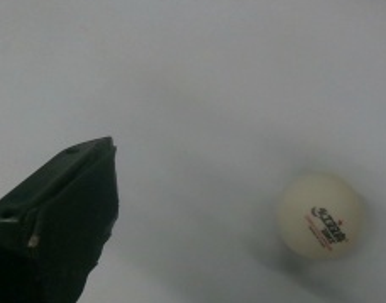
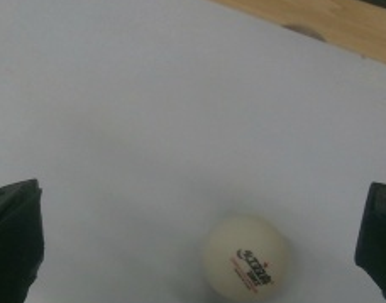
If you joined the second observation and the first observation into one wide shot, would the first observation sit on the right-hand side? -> no
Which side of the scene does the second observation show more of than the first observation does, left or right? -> right
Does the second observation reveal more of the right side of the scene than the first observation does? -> yes
